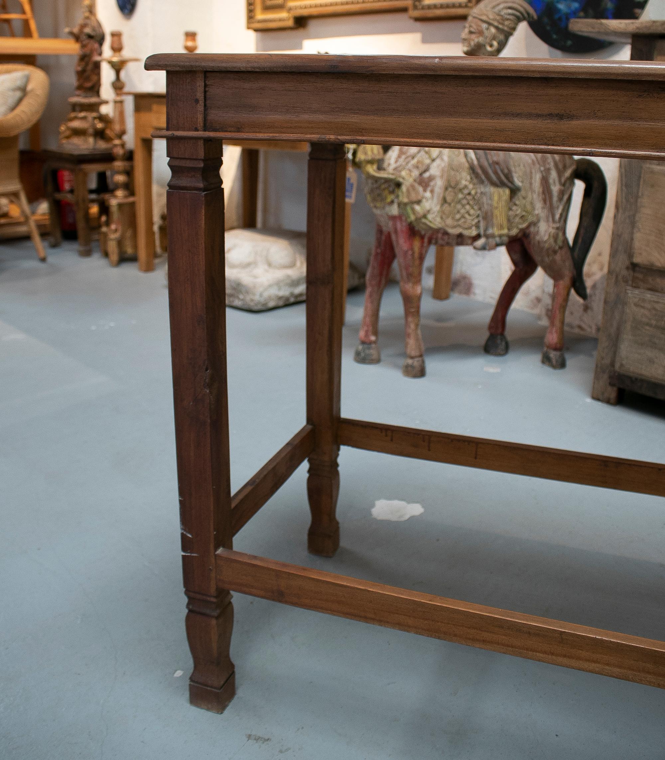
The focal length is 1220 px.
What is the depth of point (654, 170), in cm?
261.1
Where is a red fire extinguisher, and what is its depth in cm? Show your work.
Position in the image: (67, 204)
Endpoints: (64, 169), (69, 239)
Apparent size = sqrt((69 - 64)^2 + (239 - 169)^2) = 70 px
True size: about 27.1 cm
Distance = focal length * true size / apparent size = 1220 * 27.1 / 70 = 472.3 cm
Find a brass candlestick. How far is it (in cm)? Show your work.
Position in the image: (120, 168)
Endpoints: (118, 31), (118, 264)
Apparent size = 264 - 31 = 233 px
True size: about 78.0 cm
Distance = focal length * true size / apparent size = 1220 * 78.0 / 233 = 408.4 cm
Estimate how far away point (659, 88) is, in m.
1.626
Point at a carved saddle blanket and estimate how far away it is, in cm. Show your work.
Position in the image: (442, 188)
Endpoints: (355, 163), (532, 201)
Apparent size = sqrt((532 - 355)^2 + (201 - 163)^2) = 181 px
True size: about 42.3 cm
Distance = focal length * true size / apparent size = 1220 * 42.3 / 181 = 285.1 cm
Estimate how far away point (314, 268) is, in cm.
210.2
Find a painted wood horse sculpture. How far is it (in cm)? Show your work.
Position in the image: (462, 218)
Endpoints: (375, 241), (601, 216)
Apparent size = sqrt((601 - 375)^2 + (241 - 216)^2) = 227 px
True size: about 54.6 cm
Distance = focal length * true size / apparent size = 1220 * 54.6 / 227 = 293.4 cm
